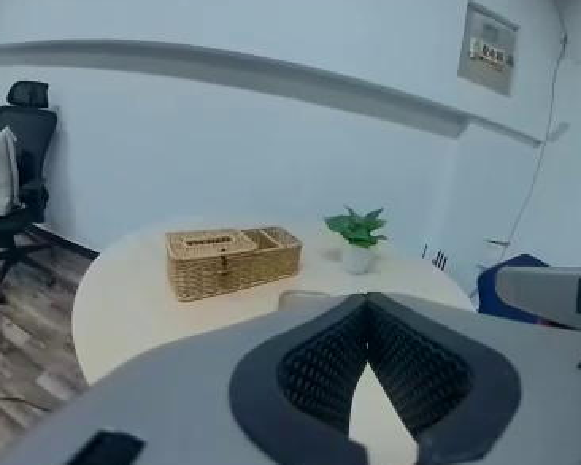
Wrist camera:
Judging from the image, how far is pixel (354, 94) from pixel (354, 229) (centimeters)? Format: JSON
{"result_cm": 95.4}
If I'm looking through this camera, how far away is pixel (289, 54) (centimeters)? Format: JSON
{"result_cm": 100.6}
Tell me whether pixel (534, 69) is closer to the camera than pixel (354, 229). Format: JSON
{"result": false}
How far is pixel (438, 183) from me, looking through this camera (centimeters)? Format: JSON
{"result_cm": 130.4}
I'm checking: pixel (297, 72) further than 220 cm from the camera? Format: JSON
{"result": false}
